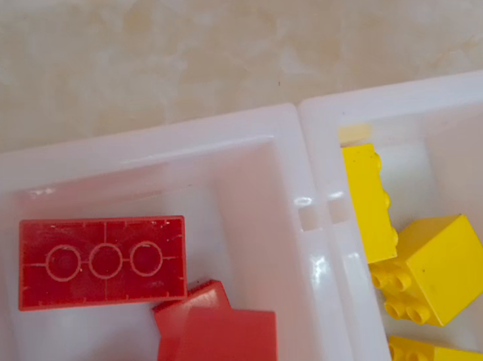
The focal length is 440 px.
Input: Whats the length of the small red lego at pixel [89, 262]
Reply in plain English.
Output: My estimate is 63 mm.
